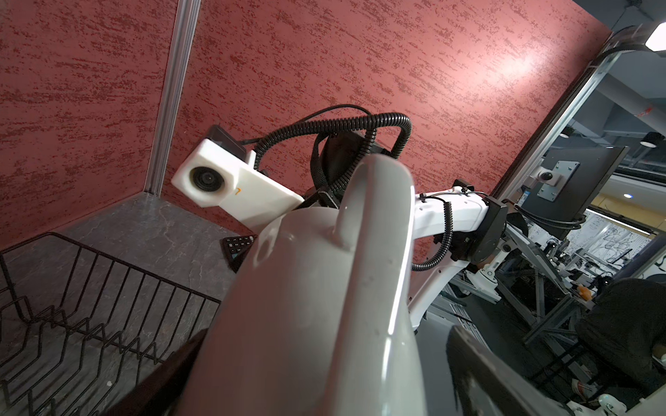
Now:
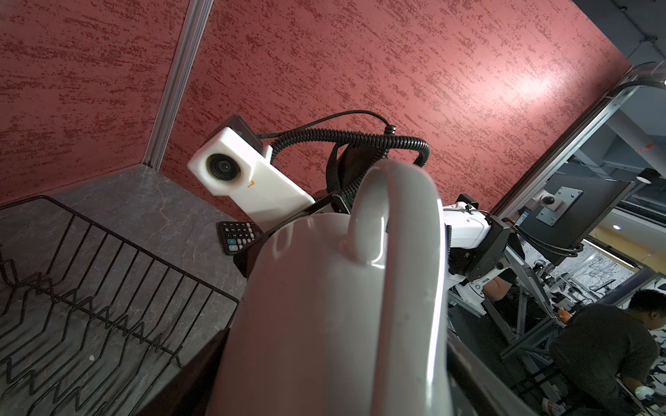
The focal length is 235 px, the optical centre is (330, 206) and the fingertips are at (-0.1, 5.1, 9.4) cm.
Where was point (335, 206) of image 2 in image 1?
[322, 202]
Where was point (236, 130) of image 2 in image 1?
[215, 140]
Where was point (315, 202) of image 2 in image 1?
[304, 201]
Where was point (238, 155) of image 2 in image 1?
[219, 165]
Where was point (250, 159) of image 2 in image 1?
[232, 167]
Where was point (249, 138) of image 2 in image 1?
[230, 147]
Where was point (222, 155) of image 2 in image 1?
[204, 167]
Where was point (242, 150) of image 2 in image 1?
[223, 159]
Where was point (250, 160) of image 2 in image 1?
[233, 169]
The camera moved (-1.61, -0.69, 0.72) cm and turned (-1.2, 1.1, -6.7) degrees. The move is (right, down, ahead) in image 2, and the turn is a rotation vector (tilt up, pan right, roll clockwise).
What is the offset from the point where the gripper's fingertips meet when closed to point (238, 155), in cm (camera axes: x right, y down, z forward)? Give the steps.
Same point in image 1: (219, 165)
Lens distortion: small
With the camera's turn undone = (219, 165) rotated by (1.2, -1.1, 6.7) degrees = (219, 146)
Shift in x = 219 − 238 = -19 px
Pixels from centre = 219 − 330 = -111 px
Depth = (focal length × move right − pixels from centre × move ahead) ÷ shift = (235 × (-1.61) − (-111) × 0.72) ÷ (-19) = (-378.35 − (-79.92)) ÷ (-19) = -298.43 ÷ (-19) = 15.7 cm
Right of the camera ≈ -6.2 cm
Down from the camera ≈ -3.2 cm
From the fingertips = (right, down, depth) − fingertips = (-6.2, -3.2, 15.7) − (-0.1, 5.1, 9.4) = (-6.1, -8.3, 6.3) cm
Between the fingers? no
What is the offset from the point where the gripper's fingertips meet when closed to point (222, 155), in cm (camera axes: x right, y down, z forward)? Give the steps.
Same point in image 1: (204, 167)
Lens distortion: small
With the camera's turn undone = (204, 167) rotated by (1.2, -1.1, 6.7) degrees = (203, 147)
Shift in x = 203 − 222 = -19 px
Pixels from centre = 203 − 330 = -127 px
Depth = (focal length × move right − pixels from centre × move ahead) ÷ shift = (235 × (-1.61) − (-127) × 0.72) ÷ (-19) = (-378.35 − (-91.44)) ÷ (-19) = -286.91 ÷ (-19) = 15.1 cm
Right of the camera ≈ -6.9 cm
Down from the camera ≈ -3.1 cm
From the fingertips = (right, down, depth) − fingertips = (-6.9, -3.1, 15.1) − (-0.1, 5.1, 9.4) = (-6.8, -8.2, 5.7) cm
Between the fingers? no
